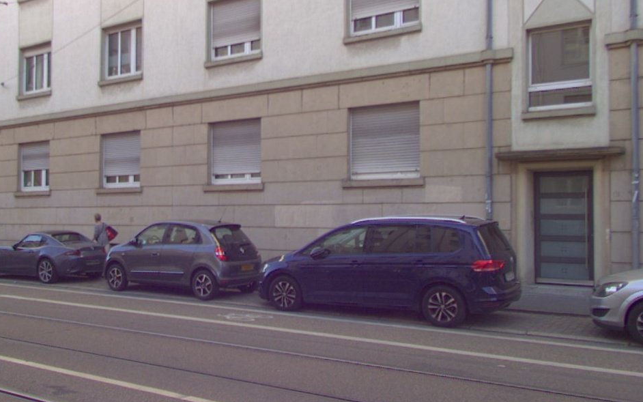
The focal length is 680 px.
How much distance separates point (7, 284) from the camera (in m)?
16.2

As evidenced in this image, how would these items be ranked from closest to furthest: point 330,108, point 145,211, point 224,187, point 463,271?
point 463,271
point 330,108
point 224,187
point 145,211

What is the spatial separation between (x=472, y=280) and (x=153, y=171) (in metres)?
11.0

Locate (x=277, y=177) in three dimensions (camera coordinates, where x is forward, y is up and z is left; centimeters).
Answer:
(1687, 55, 112)

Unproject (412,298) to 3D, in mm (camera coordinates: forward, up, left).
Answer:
(10985, -1471, -1366)

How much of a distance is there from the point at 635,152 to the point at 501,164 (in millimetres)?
2274

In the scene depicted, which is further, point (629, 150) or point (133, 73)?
point (133, 73)

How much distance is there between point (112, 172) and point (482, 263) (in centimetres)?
1275

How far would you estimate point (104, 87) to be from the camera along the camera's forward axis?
19878mm

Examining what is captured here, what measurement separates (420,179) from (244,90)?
5147mm

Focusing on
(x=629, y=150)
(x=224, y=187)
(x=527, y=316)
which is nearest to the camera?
(x=527, y=316)

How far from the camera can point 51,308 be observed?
1097 cm

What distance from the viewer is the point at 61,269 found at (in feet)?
50.5

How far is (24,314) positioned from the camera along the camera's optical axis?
10.3 m

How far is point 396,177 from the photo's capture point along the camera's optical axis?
15.7 metres

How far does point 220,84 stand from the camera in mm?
17822

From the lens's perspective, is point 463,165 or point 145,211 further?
point 145,211

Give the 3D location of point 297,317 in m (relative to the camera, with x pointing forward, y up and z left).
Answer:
(11.39, -1.88, 0.42)

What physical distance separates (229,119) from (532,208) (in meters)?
7.60

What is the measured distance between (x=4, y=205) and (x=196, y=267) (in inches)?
487

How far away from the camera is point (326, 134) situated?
16.3m

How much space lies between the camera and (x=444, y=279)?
35.0 feet

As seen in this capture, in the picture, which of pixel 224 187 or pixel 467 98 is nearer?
pixel 467 98
